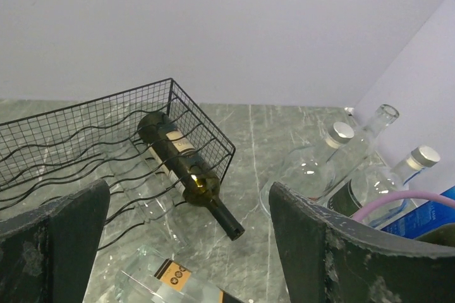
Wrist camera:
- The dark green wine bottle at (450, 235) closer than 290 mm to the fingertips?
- no
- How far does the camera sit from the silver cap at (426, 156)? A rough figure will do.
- The silver cap at (426, 156) sits about 397 mm away.
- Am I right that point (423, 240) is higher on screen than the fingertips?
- No.
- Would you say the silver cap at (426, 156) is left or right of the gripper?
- Right, judging by the image.
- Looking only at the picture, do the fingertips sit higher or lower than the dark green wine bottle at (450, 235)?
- In the picture, the fingertips appear higher than the dark green wine bottle at (450, 235).
